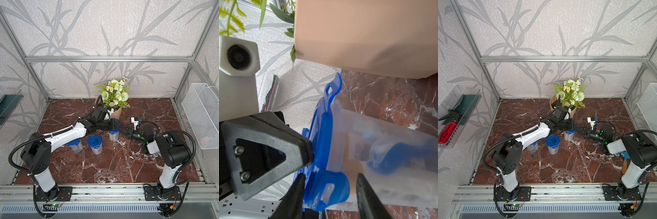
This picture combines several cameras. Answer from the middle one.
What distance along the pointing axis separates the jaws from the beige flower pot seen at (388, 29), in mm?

Approximately 68 millimetres.

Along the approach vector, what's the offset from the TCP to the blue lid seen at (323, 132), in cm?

Close to 1.2 centimetres.

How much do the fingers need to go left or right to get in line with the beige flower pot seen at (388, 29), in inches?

Roughly 2.0 inches to the right.

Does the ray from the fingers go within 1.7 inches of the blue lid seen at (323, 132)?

Yes

